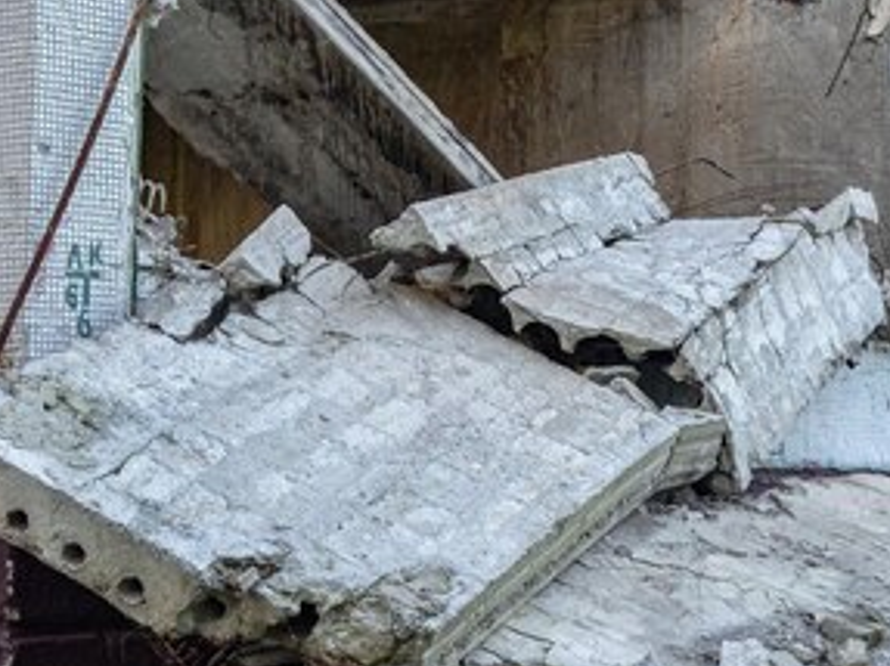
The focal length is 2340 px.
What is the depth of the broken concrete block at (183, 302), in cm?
726.6
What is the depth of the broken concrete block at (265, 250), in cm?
754.3
